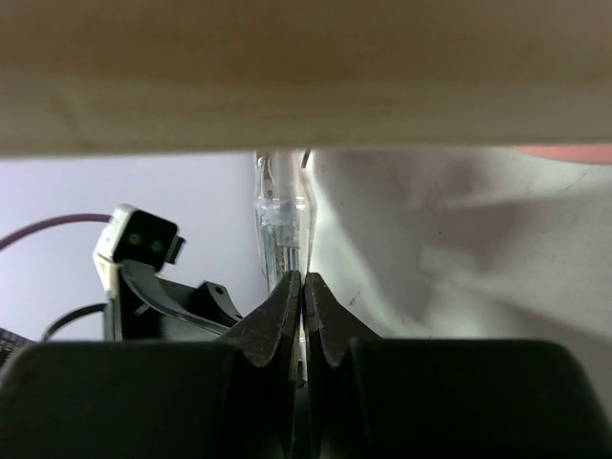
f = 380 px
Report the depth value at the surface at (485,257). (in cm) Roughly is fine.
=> It's 14cm away.
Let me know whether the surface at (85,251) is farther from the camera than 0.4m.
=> yes
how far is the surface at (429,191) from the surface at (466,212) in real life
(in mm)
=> About 24mm apart.
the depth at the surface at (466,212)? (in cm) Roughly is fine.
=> 14cm.
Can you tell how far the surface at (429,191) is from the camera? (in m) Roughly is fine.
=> I'd estimate 0.16m.
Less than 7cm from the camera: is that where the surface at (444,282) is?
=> no
